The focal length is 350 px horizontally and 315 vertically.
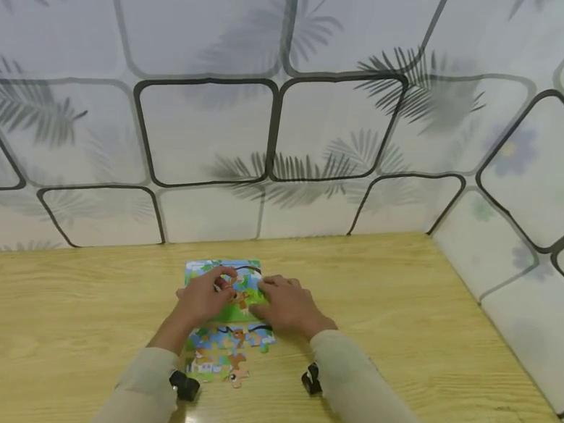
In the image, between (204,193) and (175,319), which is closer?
(175,319)

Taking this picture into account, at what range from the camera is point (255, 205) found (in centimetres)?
64.8

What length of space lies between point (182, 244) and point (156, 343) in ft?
0.981

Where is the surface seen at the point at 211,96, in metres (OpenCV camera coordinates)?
(-0.097, -0.173, 0.473)

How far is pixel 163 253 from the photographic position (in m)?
0.681

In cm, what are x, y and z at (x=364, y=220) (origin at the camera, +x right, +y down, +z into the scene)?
(17.1, 2.1, 76.1)

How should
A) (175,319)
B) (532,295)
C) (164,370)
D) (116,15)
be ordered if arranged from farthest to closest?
1. (532,295)
2. (175,319)
3. (164,370)
4. (116,15)

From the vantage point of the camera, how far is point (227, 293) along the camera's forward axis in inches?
21.53

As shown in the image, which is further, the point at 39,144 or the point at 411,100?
the point at 411,100

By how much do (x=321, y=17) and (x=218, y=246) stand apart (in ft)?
1.562

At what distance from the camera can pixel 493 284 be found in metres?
0.650

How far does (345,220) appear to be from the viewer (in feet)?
2.415

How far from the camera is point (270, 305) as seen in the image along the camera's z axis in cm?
56.1

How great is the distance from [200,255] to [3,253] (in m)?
0.391

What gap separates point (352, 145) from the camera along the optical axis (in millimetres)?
594

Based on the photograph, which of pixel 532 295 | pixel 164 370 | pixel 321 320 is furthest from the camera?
pixel 532 295

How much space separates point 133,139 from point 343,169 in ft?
1.146

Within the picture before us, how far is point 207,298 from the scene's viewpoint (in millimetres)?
509

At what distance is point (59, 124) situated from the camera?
0.451 metres

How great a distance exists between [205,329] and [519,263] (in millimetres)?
522

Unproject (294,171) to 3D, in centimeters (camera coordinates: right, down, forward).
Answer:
(2.0, -7.5, 60.2)

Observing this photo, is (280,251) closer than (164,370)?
No

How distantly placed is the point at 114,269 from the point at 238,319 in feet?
0.871
